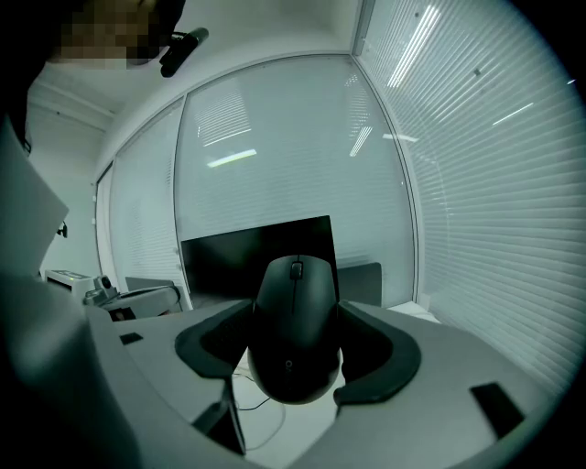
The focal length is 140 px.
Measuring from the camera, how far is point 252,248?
0.44 m

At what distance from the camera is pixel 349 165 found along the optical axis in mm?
547

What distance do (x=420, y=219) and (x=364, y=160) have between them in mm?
366

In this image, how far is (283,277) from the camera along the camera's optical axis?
111mm

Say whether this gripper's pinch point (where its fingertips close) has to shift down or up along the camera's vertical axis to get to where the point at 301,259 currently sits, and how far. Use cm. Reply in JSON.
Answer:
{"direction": "up", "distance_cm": 2.9}

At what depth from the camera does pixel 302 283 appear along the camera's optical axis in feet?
0.35

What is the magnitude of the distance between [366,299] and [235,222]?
27.42 inches

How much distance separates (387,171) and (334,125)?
1.068 ft

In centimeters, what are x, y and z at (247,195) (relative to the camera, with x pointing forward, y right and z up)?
(60.8, -21.8, 17.3)

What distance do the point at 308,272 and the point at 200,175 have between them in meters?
0.82

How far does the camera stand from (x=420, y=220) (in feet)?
1.61

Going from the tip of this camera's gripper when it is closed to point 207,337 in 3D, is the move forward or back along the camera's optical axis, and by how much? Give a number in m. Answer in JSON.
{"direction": "back", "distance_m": 0.054}

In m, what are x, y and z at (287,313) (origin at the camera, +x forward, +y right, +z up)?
(0.093, -0.006, -0.060)

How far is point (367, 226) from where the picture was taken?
1.817 ft

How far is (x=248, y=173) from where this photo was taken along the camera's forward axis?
1.972ft

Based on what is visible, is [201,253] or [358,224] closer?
[201,253]

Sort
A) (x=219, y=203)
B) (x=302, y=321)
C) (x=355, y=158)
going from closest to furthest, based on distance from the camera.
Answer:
(x=302, y=321) → (x=355, y=158) → (x=219, y=203)

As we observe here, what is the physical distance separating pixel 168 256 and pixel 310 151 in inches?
38.92

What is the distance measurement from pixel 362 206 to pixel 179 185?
1.00 meters

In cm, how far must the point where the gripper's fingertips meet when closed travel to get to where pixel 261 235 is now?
34.1

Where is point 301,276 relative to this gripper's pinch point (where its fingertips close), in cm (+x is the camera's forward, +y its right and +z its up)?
(0.4, 1.3, 1.8)

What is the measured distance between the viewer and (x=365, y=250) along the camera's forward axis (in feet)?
1.84

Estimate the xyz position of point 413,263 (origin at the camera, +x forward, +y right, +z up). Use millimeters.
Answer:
(530, 564, -144)

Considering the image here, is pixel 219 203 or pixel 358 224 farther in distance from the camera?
pixel 219 203

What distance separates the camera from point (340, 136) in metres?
0.54

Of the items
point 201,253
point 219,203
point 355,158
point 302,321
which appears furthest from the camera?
point 219,203
